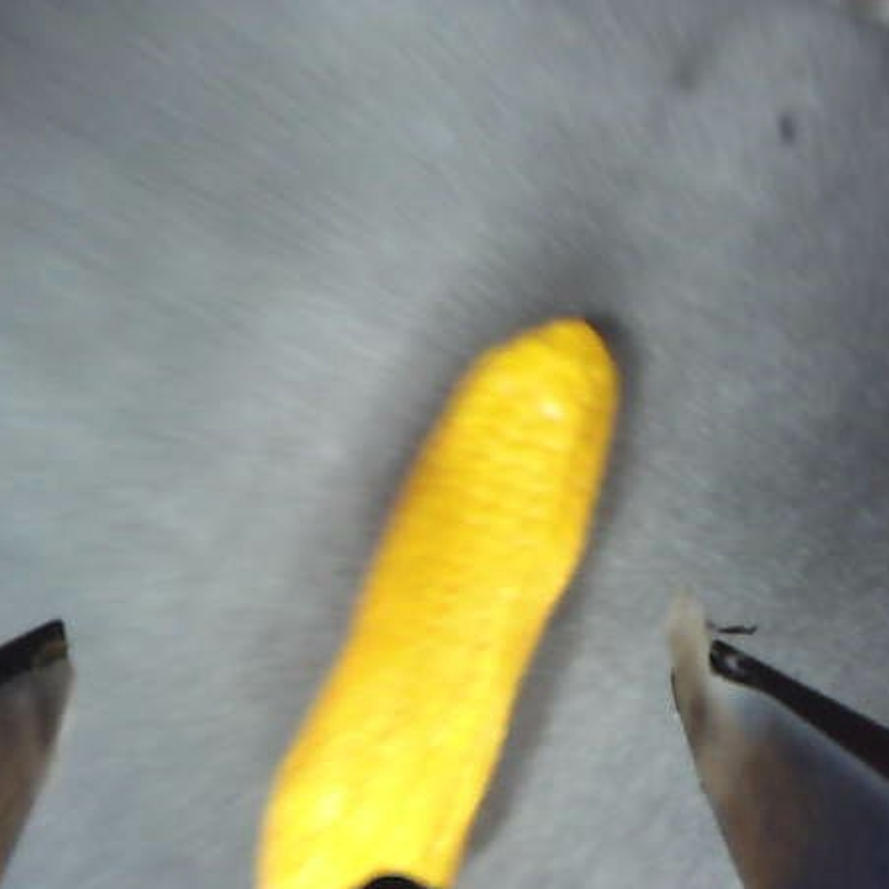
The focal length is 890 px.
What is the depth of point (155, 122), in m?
0.22
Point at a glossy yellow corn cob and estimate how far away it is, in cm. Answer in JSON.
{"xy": [387, 768], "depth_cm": 17.6}
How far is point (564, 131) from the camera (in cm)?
20.2
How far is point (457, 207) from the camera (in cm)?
20.5
